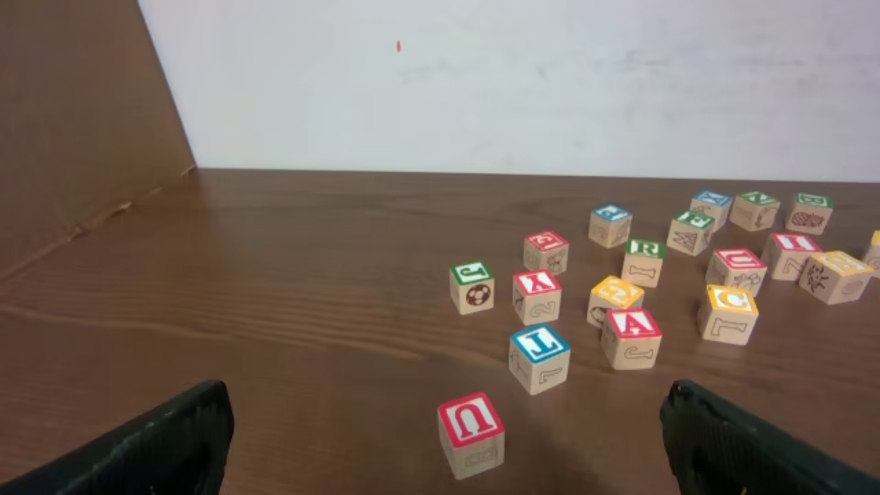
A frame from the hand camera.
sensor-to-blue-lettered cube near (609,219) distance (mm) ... 430
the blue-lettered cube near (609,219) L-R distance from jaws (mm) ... right by 160
